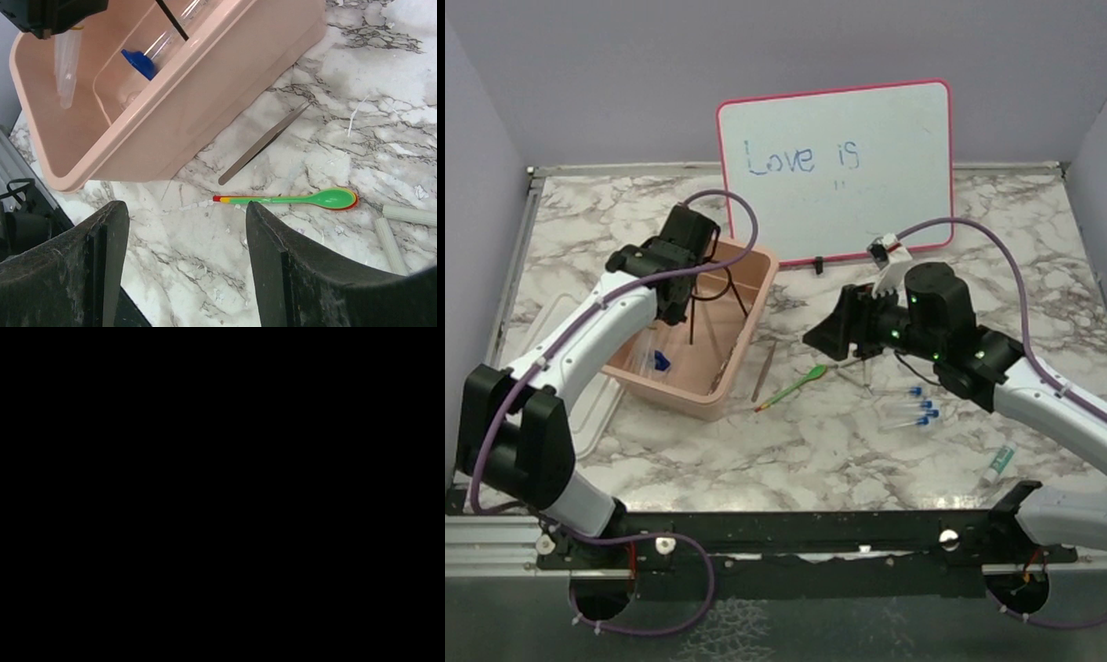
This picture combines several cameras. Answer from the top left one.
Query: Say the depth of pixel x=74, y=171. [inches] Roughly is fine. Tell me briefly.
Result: In camera coordinates, pixel x=74, y=171 has a depth of 10 inches.
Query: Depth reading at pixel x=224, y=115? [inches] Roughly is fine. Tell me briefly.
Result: The picture puts pixel x=224, y=115 at a depth of 13 inches.
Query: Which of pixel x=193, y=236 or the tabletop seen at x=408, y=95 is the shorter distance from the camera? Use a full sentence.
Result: Comparing pixel x=193, y=236 with the tabletop seen at x=408, y=95, the nearer to the camera is the tabletop seen at x=408, y=95.
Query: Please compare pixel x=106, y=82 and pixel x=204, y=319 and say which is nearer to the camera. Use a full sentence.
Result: Looking at pixel x=106, y=82 and pixel x=204, y=319, what sits nearer the lens is pixel x=204, y=319.
